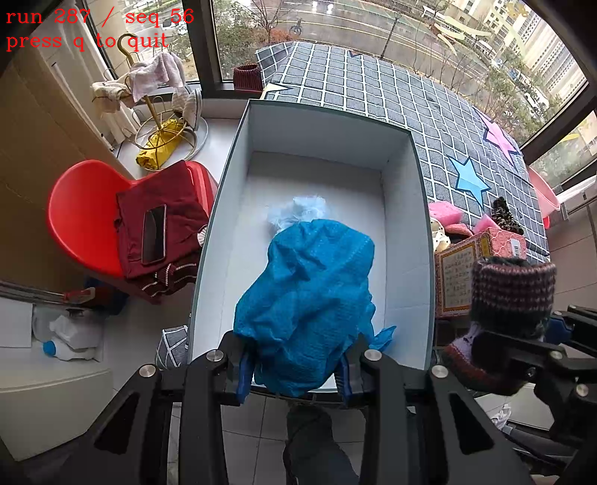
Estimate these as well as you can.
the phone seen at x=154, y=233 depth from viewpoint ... 0.508 m
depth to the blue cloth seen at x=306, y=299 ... 0.070 m
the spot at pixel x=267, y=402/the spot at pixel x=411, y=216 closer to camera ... the spot at pixel x=411, y=216
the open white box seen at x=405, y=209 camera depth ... 0.245 m
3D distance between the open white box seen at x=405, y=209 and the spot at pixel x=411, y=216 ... 0.017 m
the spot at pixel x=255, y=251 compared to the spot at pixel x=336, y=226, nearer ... the spot at pixel x=336, y=226
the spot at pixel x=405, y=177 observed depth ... 0.248 m
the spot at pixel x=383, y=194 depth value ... 0.312 m
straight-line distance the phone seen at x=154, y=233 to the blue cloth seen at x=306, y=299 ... 0.569 m
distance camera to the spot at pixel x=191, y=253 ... 0.500 m
